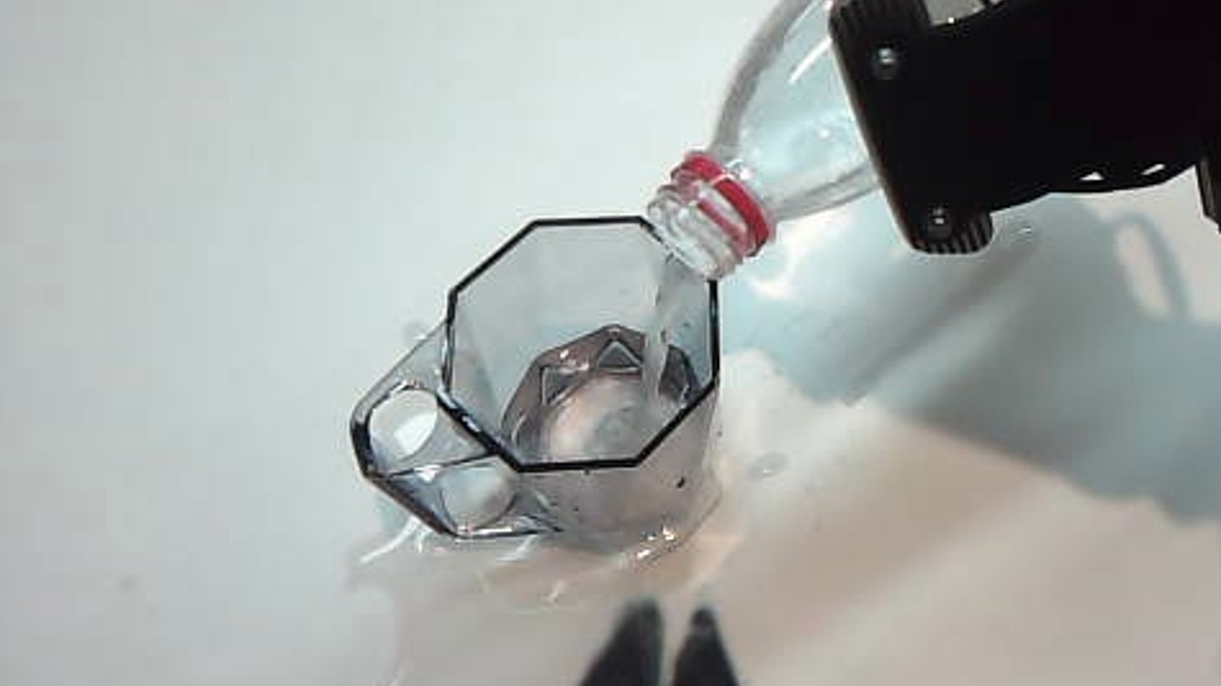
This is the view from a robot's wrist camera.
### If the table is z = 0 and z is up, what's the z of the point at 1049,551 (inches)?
0 in

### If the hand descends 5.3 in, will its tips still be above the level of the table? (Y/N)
Y

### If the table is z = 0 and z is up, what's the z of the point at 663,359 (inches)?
1 in

